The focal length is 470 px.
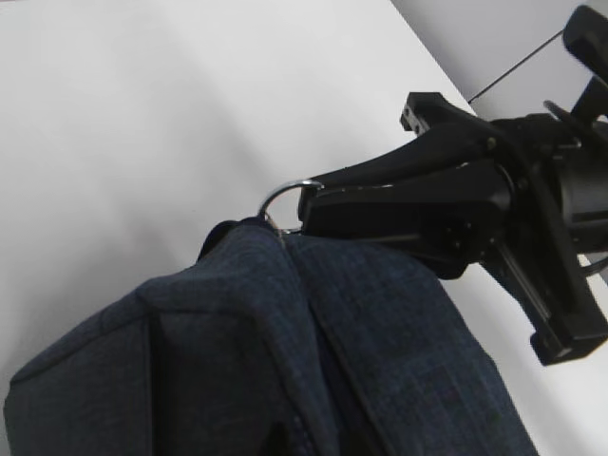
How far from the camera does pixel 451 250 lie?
0.214m

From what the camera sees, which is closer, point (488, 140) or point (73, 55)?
point (488, 140)

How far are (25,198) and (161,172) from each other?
0.332ft

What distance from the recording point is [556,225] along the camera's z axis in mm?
198

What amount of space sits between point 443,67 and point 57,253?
0.600 metres

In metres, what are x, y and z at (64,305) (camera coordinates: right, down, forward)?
(-0.161, 0.062, 0.317)

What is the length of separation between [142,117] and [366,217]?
0.274 metres

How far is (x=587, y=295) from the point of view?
18.3 centimetres

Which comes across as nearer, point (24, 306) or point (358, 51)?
point (24, 306)

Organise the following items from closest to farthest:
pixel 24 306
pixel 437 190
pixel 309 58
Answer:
pixel 437 190 < pixel 24 306 < pixel 309 58

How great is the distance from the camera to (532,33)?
615mm

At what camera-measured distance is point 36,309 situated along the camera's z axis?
0.308m

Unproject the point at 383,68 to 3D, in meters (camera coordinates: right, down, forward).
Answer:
(0.106, -0.191, 0.624)

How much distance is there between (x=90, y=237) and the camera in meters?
0.344

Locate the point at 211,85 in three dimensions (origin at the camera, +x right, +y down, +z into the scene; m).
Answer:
(-0.091, -0.125, 0.461)

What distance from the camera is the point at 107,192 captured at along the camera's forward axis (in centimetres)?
36.5

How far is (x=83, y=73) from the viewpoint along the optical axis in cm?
39.3

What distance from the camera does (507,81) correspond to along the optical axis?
0.661 metres

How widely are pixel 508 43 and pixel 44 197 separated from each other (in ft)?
1.952

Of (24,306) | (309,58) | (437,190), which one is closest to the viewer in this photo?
(437,190)

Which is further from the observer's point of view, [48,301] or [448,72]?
[448,72]

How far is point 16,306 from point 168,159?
6.37 inches

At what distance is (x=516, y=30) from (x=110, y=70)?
1.686 ft
